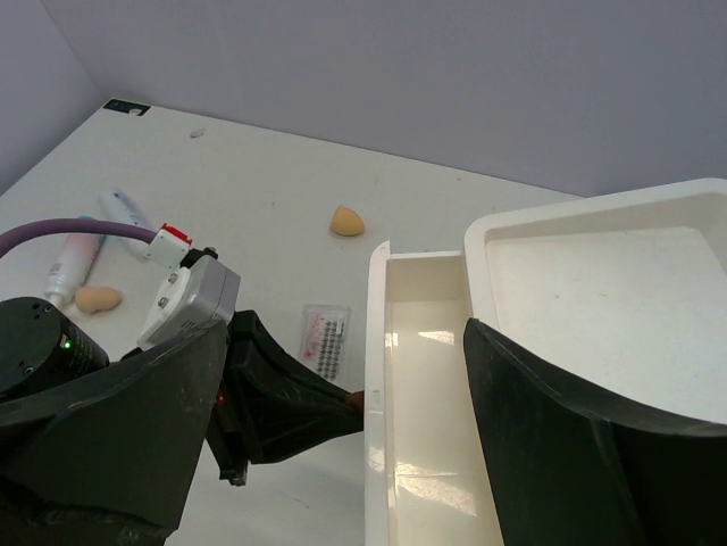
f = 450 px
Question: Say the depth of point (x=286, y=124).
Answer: In camera coordinates, point (x=286, y=124) has a depth of 81.7 cm.

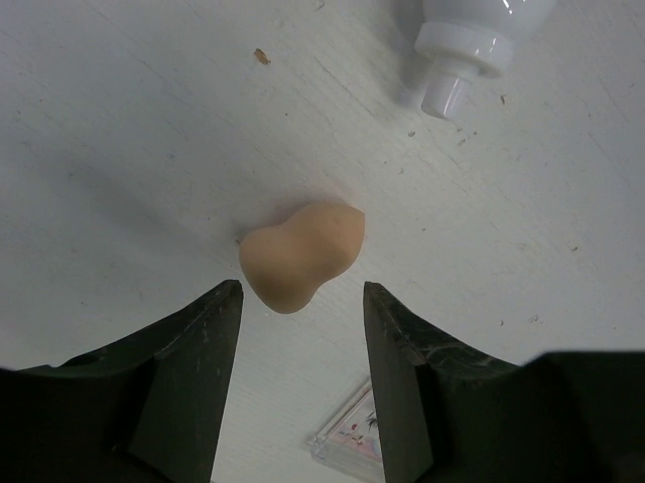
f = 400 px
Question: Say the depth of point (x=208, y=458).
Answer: In camera coordinates, point (x=208, y=458) has a depth of 10.6 cm.

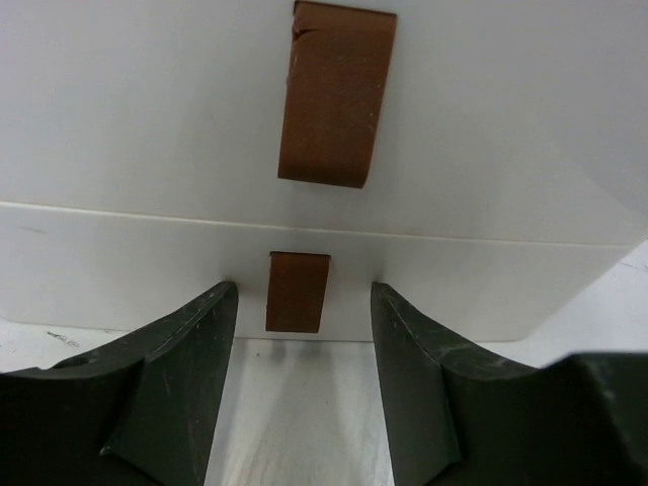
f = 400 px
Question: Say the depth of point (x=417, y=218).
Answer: In camera coordinates, point (x=417, y=218) has a depth of 11.7 cm.

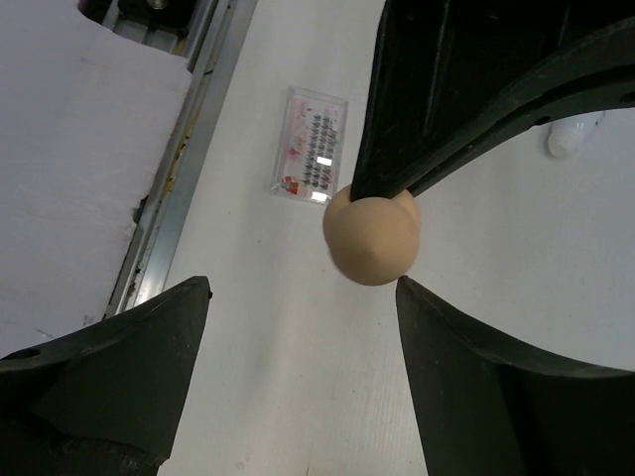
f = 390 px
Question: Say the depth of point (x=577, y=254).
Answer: In camera coordinates, point (x=577, y=254) has a depth of 43.3 cm.

